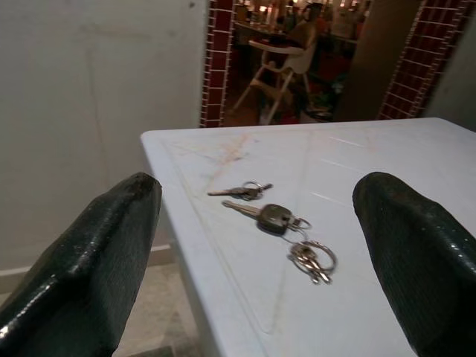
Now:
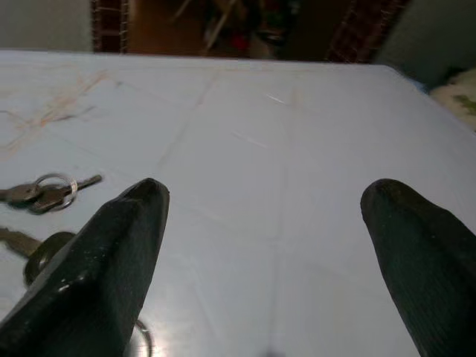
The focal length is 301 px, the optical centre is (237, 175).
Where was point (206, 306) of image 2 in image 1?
[357, 243]
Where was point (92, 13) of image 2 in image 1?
[202, 108]
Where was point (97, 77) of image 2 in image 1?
[242, 138]
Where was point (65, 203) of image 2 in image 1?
[258, 196]
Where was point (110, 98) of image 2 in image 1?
[255, 148]
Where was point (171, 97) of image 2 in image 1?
[289, 146]
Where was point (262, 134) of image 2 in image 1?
[355, 164]
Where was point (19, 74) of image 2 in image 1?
[203, 139]
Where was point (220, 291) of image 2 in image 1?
[363, 237]
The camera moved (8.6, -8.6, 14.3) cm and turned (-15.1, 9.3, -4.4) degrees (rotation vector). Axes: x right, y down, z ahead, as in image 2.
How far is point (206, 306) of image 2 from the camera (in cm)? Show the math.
Same point in image 1: (357, 243)
Lens distortion: small
Corrected for the turn = (357, 243) rotated by (15.1, -9.3, 4.4) degrees = (299, 168)
Parallax in y = 168 - 306 = -138 px
Pixels from centre = 168 - 175 = -7 px
Depth = (focal length × move down - pixels from centre × move ahead) / parallax = (301 × (-8.6) - (-7) × 14.3) / (-138) = (-2588.6 - (-100.1)) / (-138) = -2488.5 / (-138) = 18.0 cm
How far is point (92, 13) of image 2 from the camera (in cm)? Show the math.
Same point in image 1: (202, 108)
Lens distortion: small
Corrected for the turn = (202, 108) rotated by (15.1, -9.3, 4.4) degrees = (154, 8)
Parallax in x = 154 - 92 = 62 px
Pixels from centre = 154 - 237 = -83 px
Depth = (focal length × move right - pixels from centre × move ahead) / parallax = (301 × 8.6 - (-83) × 14.3) / 62 = (2588.6 - (-1186.9)) / 62 = 3775.5 / 62 = 60.9 cm
